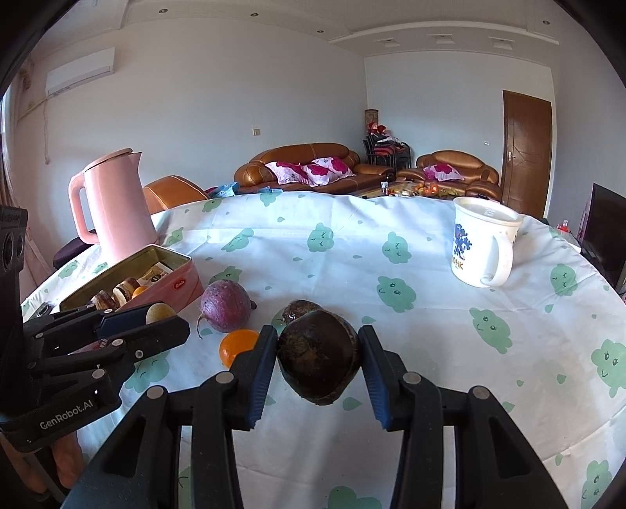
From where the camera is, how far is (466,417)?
2.22 inches

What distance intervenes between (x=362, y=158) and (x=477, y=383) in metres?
4.505

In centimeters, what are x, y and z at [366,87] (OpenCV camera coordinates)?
(99.1, -357.6, 365.1)

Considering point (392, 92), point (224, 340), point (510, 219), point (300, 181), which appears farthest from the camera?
point (392, 92)

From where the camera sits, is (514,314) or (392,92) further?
(392,92)

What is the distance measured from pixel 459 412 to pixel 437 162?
12.950ft

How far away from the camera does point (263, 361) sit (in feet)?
0.293

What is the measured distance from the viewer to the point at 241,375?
0.260ft

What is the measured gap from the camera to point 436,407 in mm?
60

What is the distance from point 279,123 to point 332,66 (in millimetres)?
1652

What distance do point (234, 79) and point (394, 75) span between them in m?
2.939

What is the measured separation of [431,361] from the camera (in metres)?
0.176

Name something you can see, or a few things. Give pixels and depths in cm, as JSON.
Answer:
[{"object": "dark brown round fruit", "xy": [319, 358], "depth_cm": 10.0}, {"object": "pink kettle", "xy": [116, 206], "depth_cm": 32.8}]

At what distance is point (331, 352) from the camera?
0.100 m

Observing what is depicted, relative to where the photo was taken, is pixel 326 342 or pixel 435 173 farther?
pixel 435 173

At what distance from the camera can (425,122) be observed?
3.283 m

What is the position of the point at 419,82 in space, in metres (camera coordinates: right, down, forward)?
(1.811, -3.262, 2.955)

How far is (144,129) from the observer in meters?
1.648
